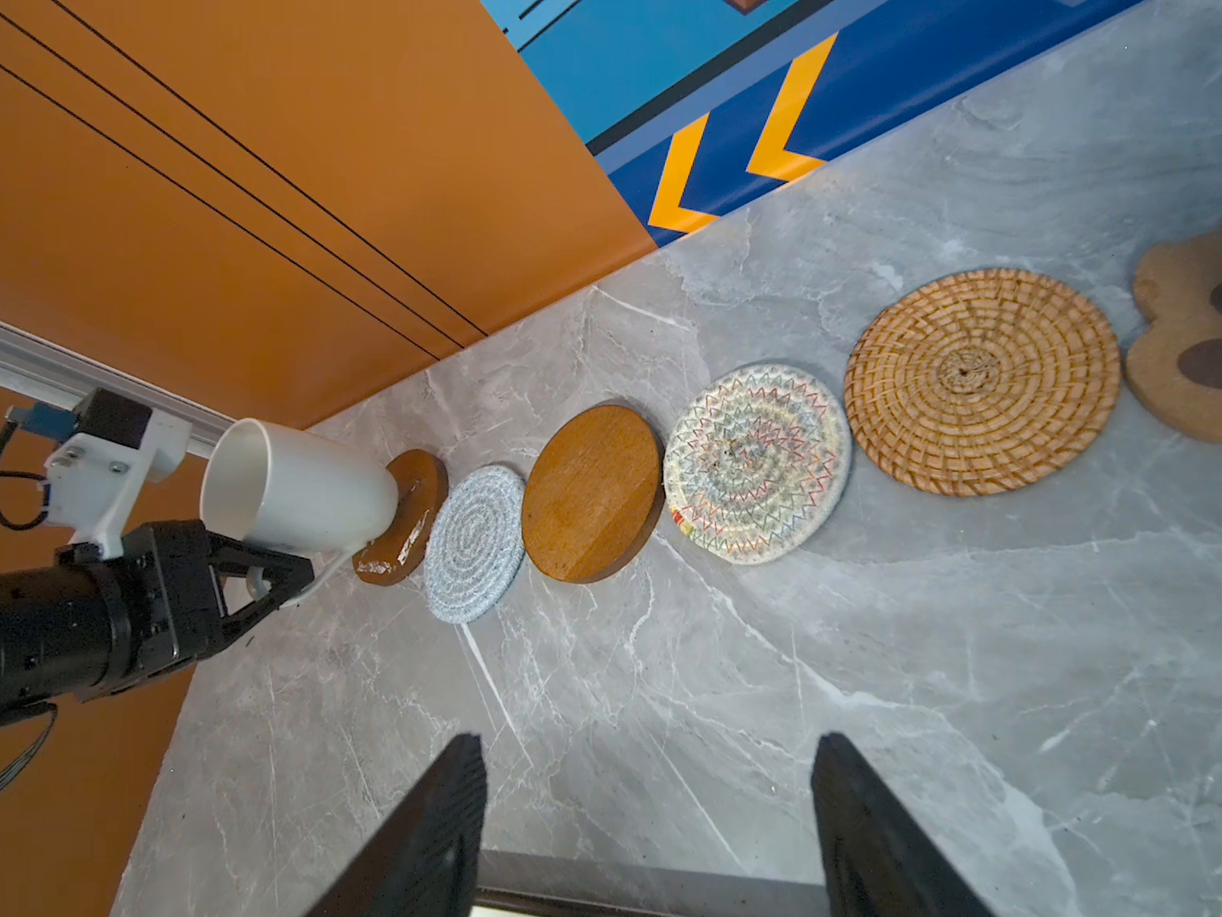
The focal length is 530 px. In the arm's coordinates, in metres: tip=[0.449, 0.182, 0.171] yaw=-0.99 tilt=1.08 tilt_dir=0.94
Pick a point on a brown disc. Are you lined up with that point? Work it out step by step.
Brown disc: at (986, 366)
Spot straight below the gripper: (865, 764)
Error right in the image ~ 0.083 m
Error up in the image ~ 0.146 m
Image right, in the arm's axes = (cos(yaw), sin(yaw)) = (cos(-0.99), sin(-0.99)) = (0.549, -0.836)
Image up, in the arm's axes = (-sin(yaw), cos(yaw)) = (0.836, 0.549)
Move = error right * image right + error up * image up = 0.083 * (0.549, -0.836) + 0.146 * (0.836, 0.549) = (0.168, 0.011) m
Target = tip + move = (0.449, 0.182) + (0.168, 0.011) = (0.617, 0.193) m
Distance to move = sqrt(0.168**2 + 0.011**2) = 0.168 m
Lined up (within 0.02 m)? 0.168 >= 0.02, so no
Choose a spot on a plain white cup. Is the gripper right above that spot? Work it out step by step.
Plain white cup: at (298, 494)
Spot straight below the gripper: (865, 764)
Error right in the image ~ -0.314 m
Error up in the image ~ 0.151 m
Image right, in the arm's axes = (cos(yaw), sin(yaw)) = (cos(-0.99), sin(-0.99)) = (0.549, -0.836)
Image up, in the arm's axes = (-sin(yaw), cos(yaw)) = (0.836, 0.549)
Move = error right * image right + error up * image up = -0.314 * (0.549, -0.836) + 0.151 * (0.836, 0.549) = (-0.046, 0.345) m
Target = tip + move = (0.449, 0.182) + (-0.046, 0.345) = (0.403, 0.527) m
Distance to move = sqrt((-0.046)**2 + 0.345**2) = 0.348 m
Lined up (within 0.02 m)? 0.348 >= 0.02, so no
